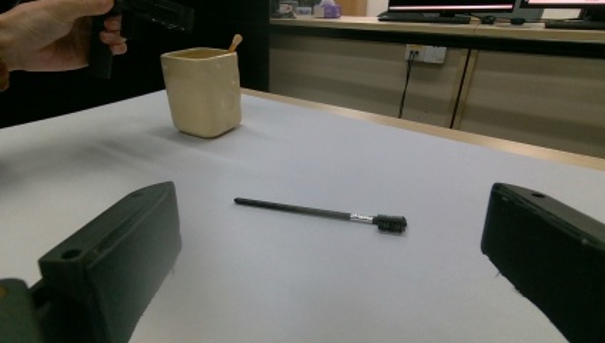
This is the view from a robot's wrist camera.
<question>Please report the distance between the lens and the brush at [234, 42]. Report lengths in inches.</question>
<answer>It's 16.9 inches away.</answer>
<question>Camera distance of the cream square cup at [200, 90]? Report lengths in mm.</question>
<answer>Close to 403 millimetres.</answer>
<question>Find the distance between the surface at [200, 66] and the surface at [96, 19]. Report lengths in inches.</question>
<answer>I'd say 4.9 inches.</answer>
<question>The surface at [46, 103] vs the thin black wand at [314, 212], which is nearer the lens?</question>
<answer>Going with the thin black wand at [314, 212].</answer>
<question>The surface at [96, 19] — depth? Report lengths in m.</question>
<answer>The depth is 0.358 metres.</answer>
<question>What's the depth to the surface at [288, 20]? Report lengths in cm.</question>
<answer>Looks like 148.6 centimetres.</answer>
